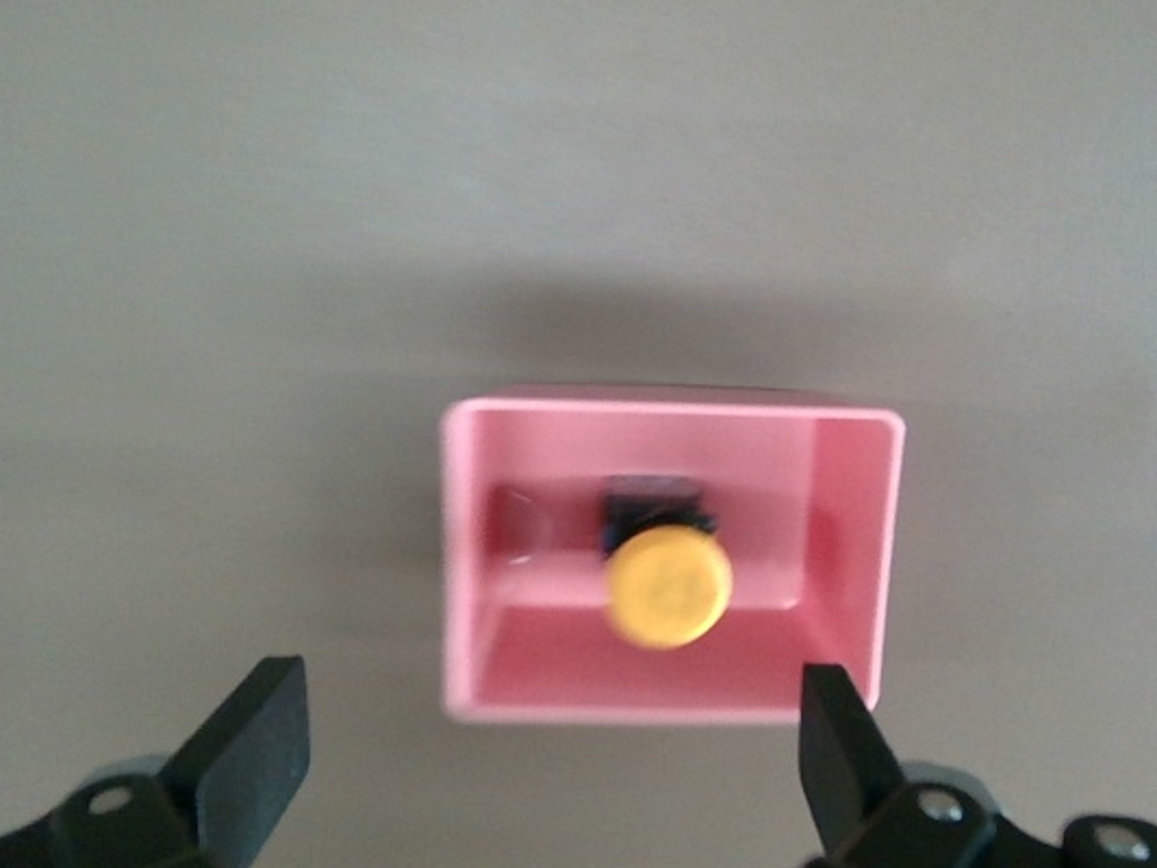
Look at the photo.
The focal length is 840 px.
Tell me the distance from the viewpoint to the pink box at pixel [797, 471]. (Unit: cm) A rough figure will do. Leave out the unit. Answer: 34
Is the width of the yellow button at pixel [667, 576] above 7 centimetres? Answer: No.
